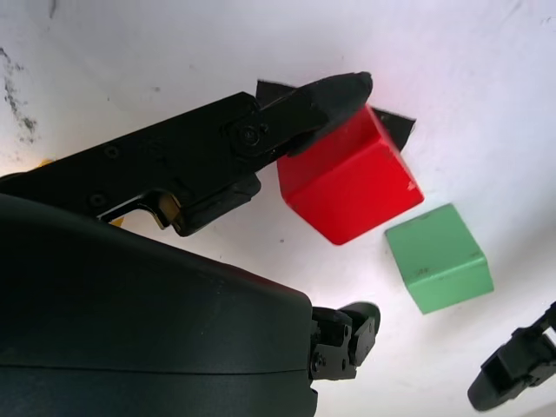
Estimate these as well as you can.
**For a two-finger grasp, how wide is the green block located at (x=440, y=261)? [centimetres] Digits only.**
4.7

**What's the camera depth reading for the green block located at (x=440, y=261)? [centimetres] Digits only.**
20.4

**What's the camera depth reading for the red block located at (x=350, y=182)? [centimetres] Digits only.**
13.6

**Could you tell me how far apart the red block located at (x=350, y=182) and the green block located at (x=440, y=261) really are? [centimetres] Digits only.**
10.4

